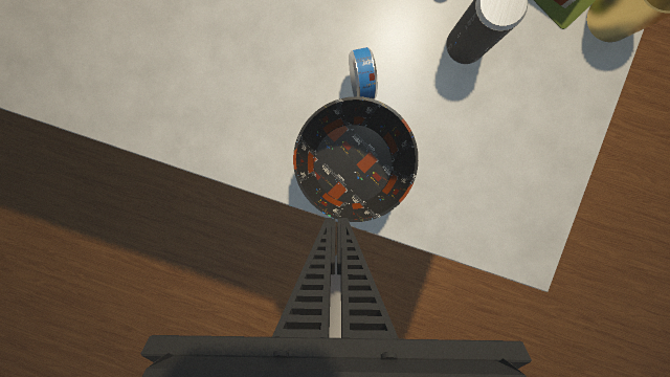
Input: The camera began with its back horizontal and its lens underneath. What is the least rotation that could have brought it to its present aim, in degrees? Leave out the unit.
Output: 2
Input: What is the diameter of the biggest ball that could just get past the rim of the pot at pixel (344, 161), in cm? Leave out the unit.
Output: 18.6
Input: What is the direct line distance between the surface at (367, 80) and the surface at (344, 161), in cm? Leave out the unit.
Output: 14.9
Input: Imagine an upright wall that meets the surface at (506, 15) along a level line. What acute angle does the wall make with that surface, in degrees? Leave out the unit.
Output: 90
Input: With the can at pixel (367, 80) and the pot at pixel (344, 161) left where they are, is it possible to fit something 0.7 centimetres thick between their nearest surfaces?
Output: yes
